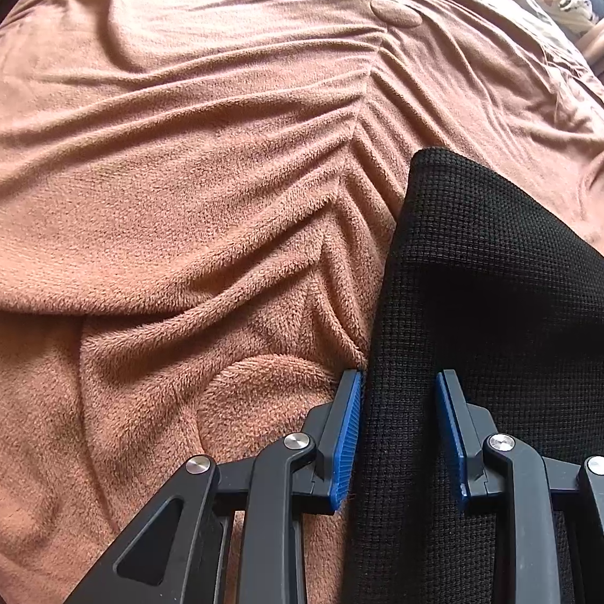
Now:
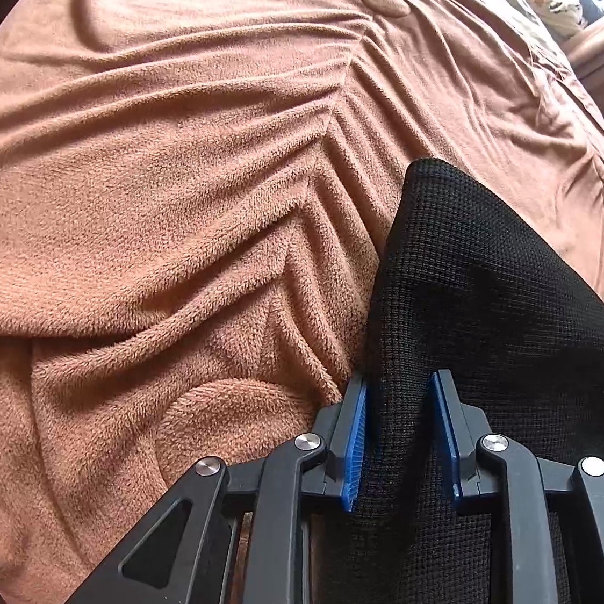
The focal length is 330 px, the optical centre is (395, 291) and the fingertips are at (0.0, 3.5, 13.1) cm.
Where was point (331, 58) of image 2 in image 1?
[351, 69]
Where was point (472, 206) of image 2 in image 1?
[477, 190]
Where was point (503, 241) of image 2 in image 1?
[513, 222]
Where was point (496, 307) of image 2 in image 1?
[512, 290]
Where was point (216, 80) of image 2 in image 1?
[247, 94]
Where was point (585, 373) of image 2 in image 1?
out of view
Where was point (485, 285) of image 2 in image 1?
[498, 268]
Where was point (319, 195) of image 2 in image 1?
[350, 191]
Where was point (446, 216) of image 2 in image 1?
[447, 201]
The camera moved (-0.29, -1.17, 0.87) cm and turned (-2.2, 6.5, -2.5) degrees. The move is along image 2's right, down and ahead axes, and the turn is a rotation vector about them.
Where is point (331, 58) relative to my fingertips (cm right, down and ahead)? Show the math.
Same point in image 1: (351, 69)
Lens distortion: too large to triangulate
Estimated depth ~ 16.8 cm
Right of the camera ~ -4.1 cm
Down from the camera ~ -14.7 cm
Offset = (right, down, depth) - fingertips = (-4.1, -14.7, 16.8) - (0.0, 3.5, 13.1) = (-4.1, -18.2, 3.7) cm
Is that point where the fingertips would close? no
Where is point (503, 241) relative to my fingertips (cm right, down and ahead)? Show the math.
Same point in image 1: (513, 222)
Lens distortion: too large to triangulate
Estimated depth ~ 13.0 cm
Right of the camera = (x - centre x) * depth / focal length = (503 - 395) * 13.0 / 330 = 4.3 cm
Down from the camera = (y - centre y) * depth / focal length = (241 - 291) * 13.0 / 330 = -2.0 cm
Offset = (right, down, depth) - fingertips = (4.3, -2.0, 13.0) - (0.0, 3.5, 13.1) = (4.3, -5.5, -0.1) cm
Is that point where the fingertips would close? no
